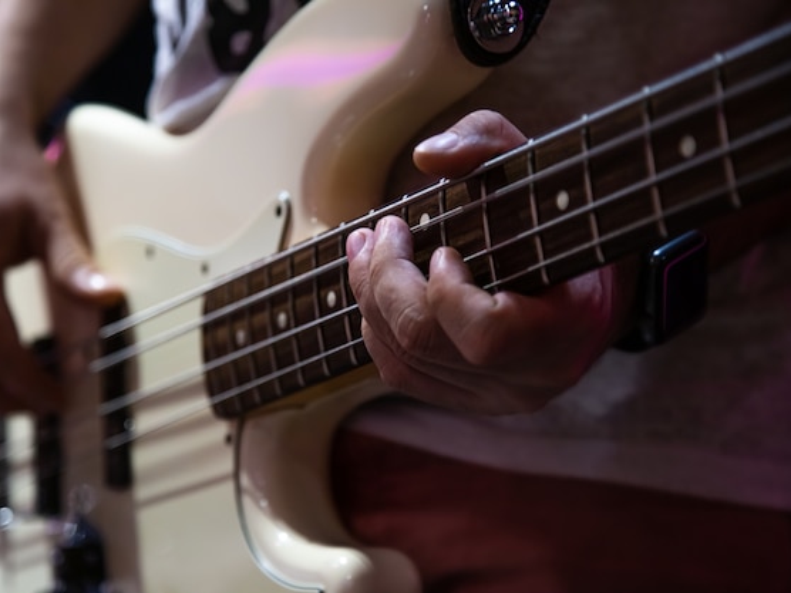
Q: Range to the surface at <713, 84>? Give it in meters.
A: Roughly 0.393 m.
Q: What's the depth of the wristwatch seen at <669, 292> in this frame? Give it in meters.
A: It's 0.466 m away.
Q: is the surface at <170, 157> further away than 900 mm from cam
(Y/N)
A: N
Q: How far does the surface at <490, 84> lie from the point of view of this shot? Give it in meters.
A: Depth: 0.462 m.
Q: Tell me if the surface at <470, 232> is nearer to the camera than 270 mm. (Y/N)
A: N
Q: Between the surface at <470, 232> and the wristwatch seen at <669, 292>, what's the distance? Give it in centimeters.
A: 6.6 cm or so.
